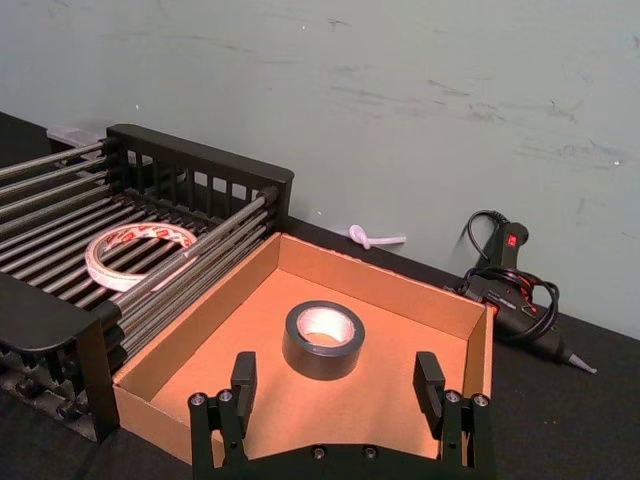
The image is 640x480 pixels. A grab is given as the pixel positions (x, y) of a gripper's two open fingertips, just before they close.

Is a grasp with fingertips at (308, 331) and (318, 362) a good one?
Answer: No

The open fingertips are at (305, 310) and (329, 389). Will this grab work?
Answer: Yes

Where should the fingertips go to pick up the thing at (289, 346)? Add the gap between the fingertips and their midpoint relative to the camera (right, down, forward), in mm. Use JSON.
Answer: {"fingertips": [[269, 334], [374, 356]], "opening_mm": 83, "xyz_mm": [0, 77, 304]}

